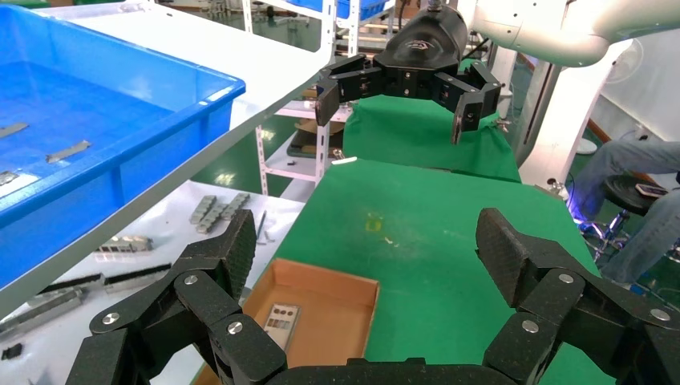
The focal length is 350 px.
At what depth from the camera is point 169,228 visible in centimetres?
88.4

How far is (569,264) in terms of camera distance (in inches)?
4.53

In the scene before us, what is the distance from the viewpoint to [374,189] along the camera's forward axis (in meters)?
0.861

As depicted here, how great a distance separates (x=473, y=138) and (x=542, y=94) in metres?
0.644

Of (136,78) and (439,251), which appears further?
(439,251)

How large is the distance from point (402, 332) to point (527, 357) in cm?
49.5

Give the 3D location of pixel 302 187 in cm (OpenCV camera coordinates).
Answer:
(-23.1, -5.9, 213.2)

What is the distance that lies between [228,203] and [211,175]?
1367 millimetres

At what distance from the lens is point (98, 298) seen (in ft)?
2.288

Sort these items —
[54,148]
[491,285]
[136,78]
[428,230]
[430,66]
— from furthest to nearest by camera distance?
[428,230] > [491,285] > [136,78] > [54,148] > [430,66]

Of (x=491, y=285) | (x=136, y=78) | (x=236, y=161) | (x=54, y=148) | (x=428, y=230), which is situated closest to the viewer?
(x=54, y=148)

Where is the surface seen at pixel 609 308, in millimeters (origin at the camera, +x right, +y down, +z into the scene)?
(77, 32, 100)

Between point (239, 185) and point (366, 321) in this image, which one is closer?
point (366, 321)

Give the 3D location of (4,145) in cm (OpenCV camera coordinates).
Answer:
(-33.2, -5.1, 34.2)

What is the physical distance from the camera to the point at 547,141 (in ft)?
6.123

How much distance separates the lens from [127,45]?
44.1 centimetres

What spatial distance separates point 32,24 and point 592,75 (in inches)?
77.94

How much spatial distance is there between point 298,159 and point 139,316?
1.815 m

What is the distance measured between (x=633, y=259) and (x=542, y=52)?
59.07 inches

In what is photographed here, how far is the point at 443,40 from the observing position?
0.319m

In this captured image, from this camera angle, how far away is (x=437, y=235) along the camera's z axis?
73.1cm

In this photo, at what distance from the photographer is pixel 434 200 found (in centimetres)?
83.6
